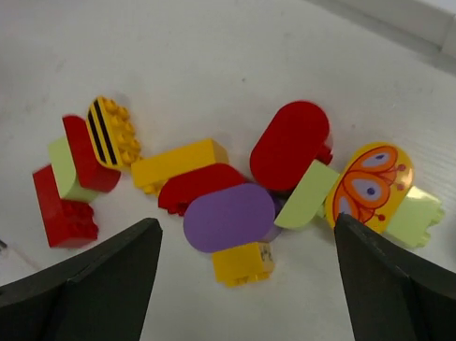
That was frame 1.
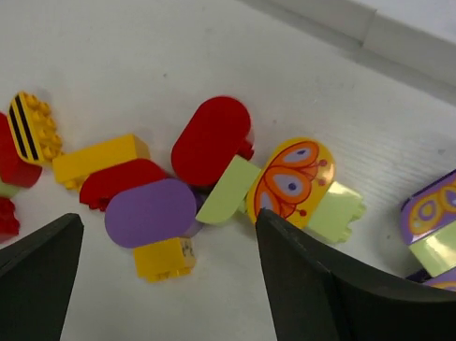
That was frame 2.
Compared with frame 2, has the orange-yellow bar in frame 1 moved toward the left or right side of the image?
right
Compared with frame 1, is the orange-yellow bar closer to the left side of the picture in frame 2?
yes
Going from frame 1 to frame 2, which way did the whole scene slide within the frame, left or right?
left
